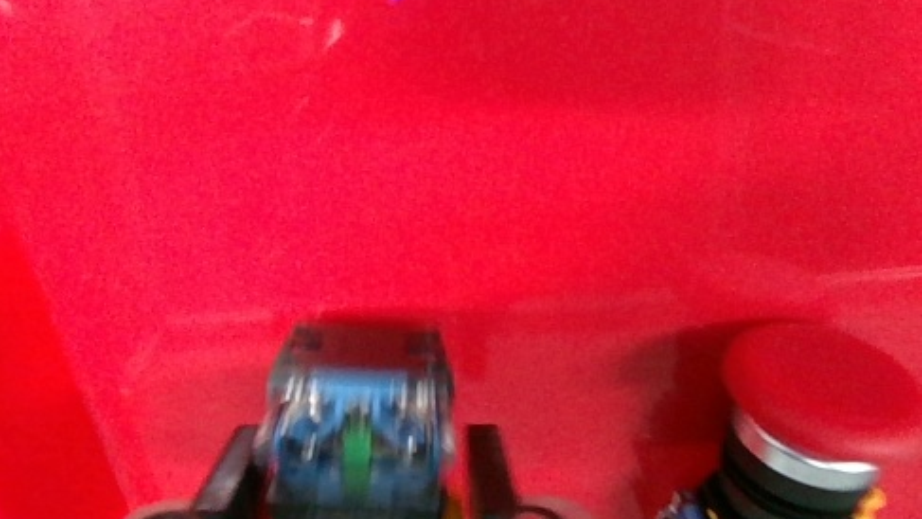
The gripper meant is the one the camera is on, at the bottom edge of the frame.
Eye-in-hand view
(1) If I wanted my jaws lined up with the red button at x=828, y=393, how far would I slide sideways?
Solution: 9.5 cm right.
